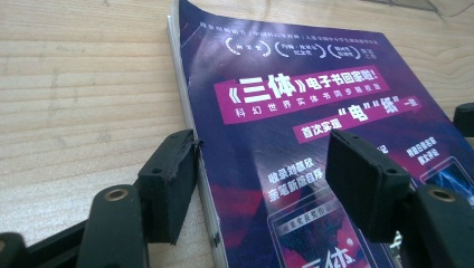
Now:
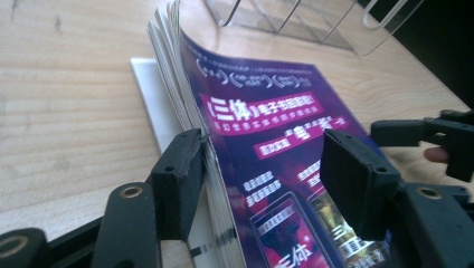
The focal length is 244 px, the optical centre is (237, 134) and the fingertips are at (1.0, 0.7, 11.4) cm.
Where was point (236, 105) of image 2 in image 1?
[276, 81]
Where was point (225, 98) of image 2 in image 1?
[261, 75]
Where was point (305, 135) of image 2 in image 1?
[362, 117]
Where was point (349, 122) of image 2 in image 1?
[422, 104]
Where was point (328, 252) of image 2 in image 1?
[377, 262]
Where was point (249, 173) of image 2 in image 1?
[281, 161]
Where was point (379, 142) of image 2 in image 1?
[464, 131]
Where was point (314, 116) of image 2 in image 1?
[376, 95]
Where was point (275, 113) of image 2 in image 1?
[326, 88]
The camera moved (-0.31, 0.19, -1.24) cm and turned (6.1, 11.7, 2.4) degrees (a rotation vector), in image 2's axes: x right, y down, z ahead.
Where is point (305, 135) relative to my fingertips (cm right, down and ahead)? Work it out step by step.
Match in image 1: (362, 117)
Lens distortion: small
Corrected for the turn = (362, 117) rotated by (-6.1, -11.7, -2.4) degrees = (304, 140)
Parallax in y = 140 − 135 = 5 px, too small to triangulate
Depth by eye ≈ 17.3 cm
Right of the camera = (x − centre x) × depth / focal length = (305 − 237) × 17.3 / 244 = 4.8 cm
Down from the camera = (y − centre y) × depth / focal length = (135 − 134) × 17.3 / 244 = 0.1 cm
Offset = (right, down, depth) − fingertips = (4.8, 0.1, 17.3) − (1.0, 0.7, 11.4) = (3.8, -0.6, 5.9) cm
Between the fingers? no
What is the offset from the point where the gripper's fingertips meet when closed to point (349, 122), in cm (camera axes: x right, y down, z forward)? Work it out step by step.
Match in image 1: (422, 104)
Lens distortion: small
Corrected for the turn = (422, 104) rotated by (-6.1, -11.7, -2.4) degrees = (351, 126)
Parallax in y = 126 − 122 = 4 px, too small to triangulate
Depth by eye ≈ 21.3 cm
Right of the camera = (x − centre x) × depth / focal length = (349 − 237) × 21.3 / 244 = 9.8 cm
Down from the camera = (y − centre y) × depth / focal length = (122 − 134) × 21.3 / 244 = -1.0 cm
Offset = (right, down, depth) − fingertips = (9.8, -1.0, 21.3) − (1.0, 0.7, 11.4) = (8.8, -1.7, 9.9) cm
Between the fingers? no
